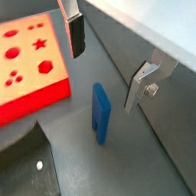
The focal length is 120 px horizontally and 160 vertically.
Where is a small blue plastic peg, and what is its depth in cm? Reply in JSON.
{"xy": [100, 112], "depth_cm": 17.2}
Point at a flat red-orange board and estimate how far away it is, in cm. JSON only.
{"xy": [34, 92], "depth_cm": 24.0}
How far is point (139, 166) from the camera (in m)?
0.23
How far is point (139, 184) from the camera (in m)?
0.21
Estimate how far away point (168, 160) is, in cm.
23.4
